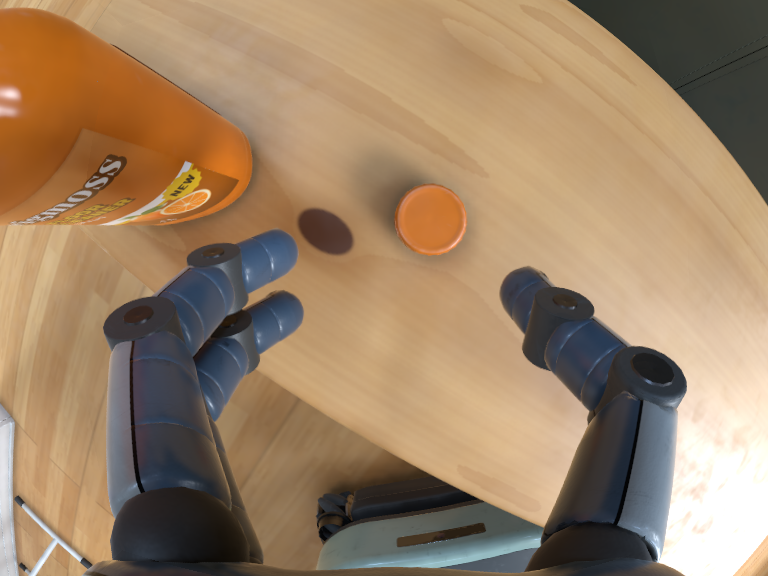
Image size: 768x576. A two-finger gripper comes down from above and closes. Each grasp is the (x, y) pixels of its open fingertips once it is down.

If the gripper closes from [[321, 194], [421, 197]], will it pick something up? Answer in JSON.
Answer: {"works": false, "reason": "finger_hits_object"}

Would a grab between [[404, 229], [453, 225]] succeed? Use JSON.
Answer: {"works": false, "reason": "too_narrow"}

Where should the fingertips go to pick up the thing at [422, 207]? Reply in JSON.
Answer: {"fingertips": [[403, 173], [452, 267]]}

